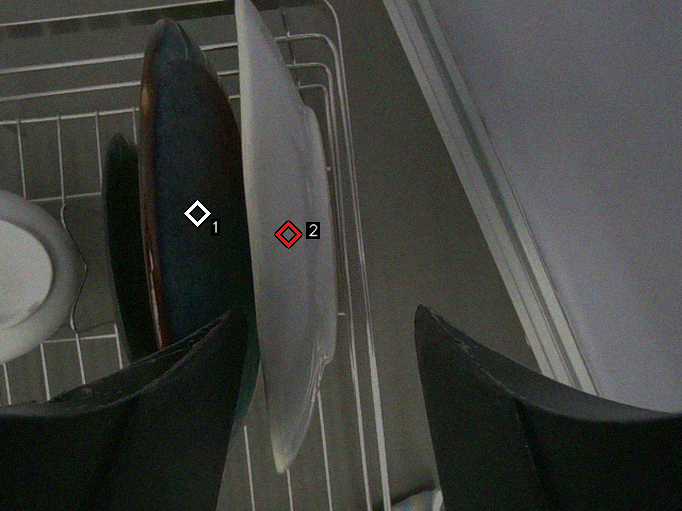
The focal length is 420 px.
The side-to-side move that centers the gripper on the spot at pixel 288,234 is 1.2 centimeters to the left.
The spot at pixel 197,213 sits 5.7 centimeters from the gripper's fingertips.
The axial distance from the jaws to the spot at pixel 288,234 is 0.8 centimeters.
